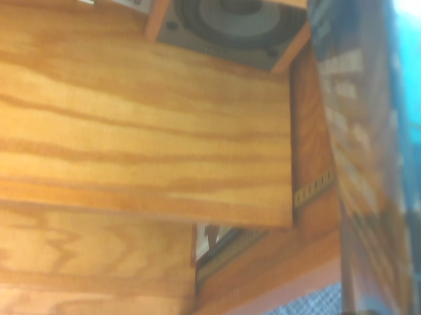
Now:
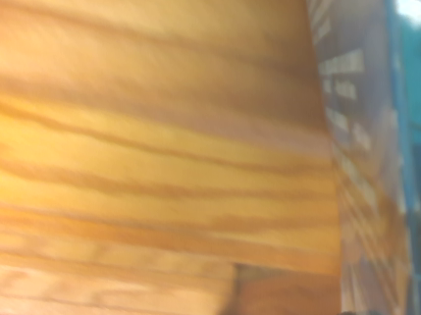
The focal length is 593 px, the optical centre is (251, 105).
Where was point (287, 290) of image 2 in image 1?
[245, 268]
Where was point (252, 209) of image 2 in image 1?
[207, 172]
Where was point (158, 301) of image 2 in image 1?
[121, 308]
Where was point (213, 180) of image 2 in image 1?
[169, 147]
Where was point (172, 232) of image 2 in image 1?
[133, 194]
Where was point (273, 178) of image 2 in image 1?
[224, 144]
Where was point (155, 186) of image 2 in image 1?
[115, 154]
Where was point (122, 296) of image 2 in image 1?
[84, 306]
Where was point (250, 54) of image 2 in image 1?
out of view
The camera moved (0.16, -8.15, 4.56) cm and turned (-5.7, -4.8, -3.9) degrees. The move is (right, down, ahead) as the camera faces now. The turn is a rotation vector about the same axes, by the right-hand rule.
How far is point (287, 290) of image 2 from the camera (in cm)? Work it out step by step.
Same point in image 1: (245, 268)
Lens distortion: small
Corrected for the turn = (245, 268) rotated by (5.7, 4.8, 3.9) degrees = (285, 207)
Parallax in y = 207 - 290 = -83 px
Pixels from centre = 207 - 105 = 102 px
Depth = (focal length · move down - pixels from centre · move ahead) / parallax = (593 · (-8.15) - 102 · 4.56) / (-83) = (-4832.95 - 465.12) / (-83) = -5298.07 / (-83) = 63.8 cm
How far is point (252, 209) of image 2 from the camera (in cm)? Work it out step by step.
Same point in image 1: (207, 172)
Lens distortion: small
Corrected for the turn = (207, 172) rotated by (5.7, 4.8, 3.9) degrees = (254, 111)
Parallax in y = 111 - 209 = -98 px
Pixels from centre = 111 - 105 = 6 px
Depth = (focal length · move down - pixels from centre · move ahead) / parallax = (593 · (-8.15) - 6 · 4.56) / (-98) = (-4832.95 - 27.36) / (-98) = -4860.31 / (-98) = 49.6 cm
